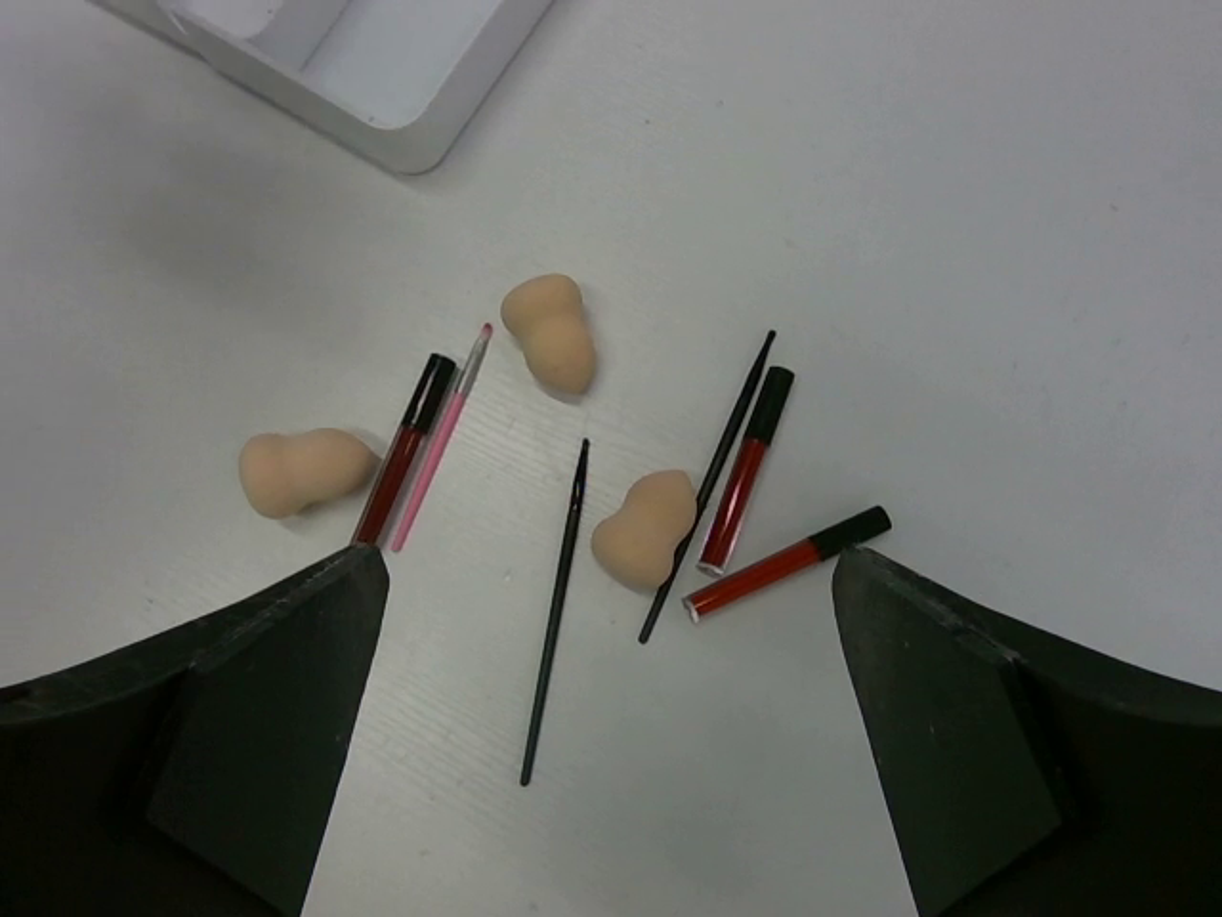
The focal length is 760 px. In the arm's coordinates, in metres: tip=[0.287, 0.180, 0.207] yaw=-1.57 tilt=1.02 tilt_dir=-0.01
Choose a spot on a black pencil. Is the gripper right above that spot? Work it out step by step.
Black pencil: at (556, 612)
Going straight down, the gripper lands at: (604, 573)
Offset right in the picture ≈ -0.023 m
Offset up in the picture ≈ -0.017 m
Picture right, in the arm's axes = (cos(yaw), sin(yaw)) = (cos(-1.57), sin(-1.57)) = (0.001, -1.000)
Picture up, in the arm's axes = (-sin(yaw), cos(yaw)) = (1.000, 0.001)
Move = offset right × picture right + offset up × picture up = -0.023 × (0.001, -1.000) + (-0.017) × (1.000, 0.001) = (-0.017, 0.023) m
Target = tip + move = (0.287, 0.180) + (-0.017, 0.023) = (0.270, 0.203) m
Length of the move = √((-0.017)² + 0.023²) = 0.029 m
Lined up (within 0.02 m)? 0.029 ≥ 0.02, so no
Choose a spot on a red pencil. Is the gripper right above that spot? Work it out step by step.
Red pencil: at (411, 446)
Going straight down, the gripper lands at: (604, 573)
Offset right in the picture ≈ -0.090 m
Offset up in the picture ≈ 0.059 m
Picture right, in the arm's axes = (cos(yaw), sin(yaw)) = (cos(-1.57), sin(-1.57)) = (0.001, -1.000)
Picture up, in the arm's axes = (-sin(yaw), cos(yaw)) = (1.000, 0.001)
Move = offset right × picture right + offset up × picture up = -0.090 × (0.001, -1.000) + 0.059 × (1.000, 0.001) = (0.059, 0.090) m
Target = tip + move = (0.287, 0.180) + (0.059, 0.090) = (0.346, 0.270) m
Length of the move = √(0.059² + 0.090²) = 0.108 m
Lined up (within 0.02 m)? 0.108 ≥ 0.02, so no
